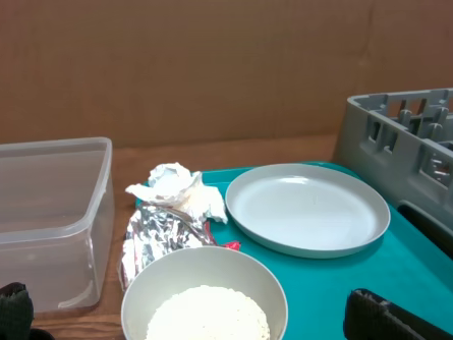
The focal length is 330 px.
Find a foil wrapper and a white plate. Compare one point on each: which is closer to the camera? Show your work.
Foil wrapper: pixel (164, 230), depth ≈ 32.5 cm
White plate: pixel (306, 210), depth ≈ 41.5 cm
Depths: 32.5 < 41.5
Closer to the camera: foil wrapper
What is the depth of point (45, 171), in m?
0.402
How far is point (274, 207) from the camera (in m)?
0.421
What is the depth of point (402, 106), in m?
0.495
